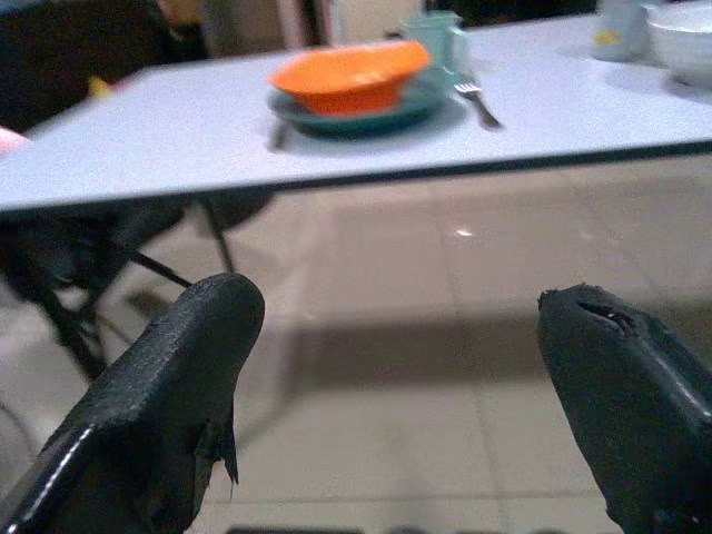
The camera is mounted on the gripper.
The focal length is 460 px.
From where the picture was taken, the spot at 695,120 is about 41.2 centimeters away.
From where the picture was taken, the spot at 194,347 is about 7.0 centimeters away.
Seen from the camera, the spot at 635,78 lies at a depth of 52.3 centimeters.
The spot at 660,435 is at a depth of 6.3 centimeters.
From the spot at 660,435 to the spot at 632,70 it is 62.5 centimeters.
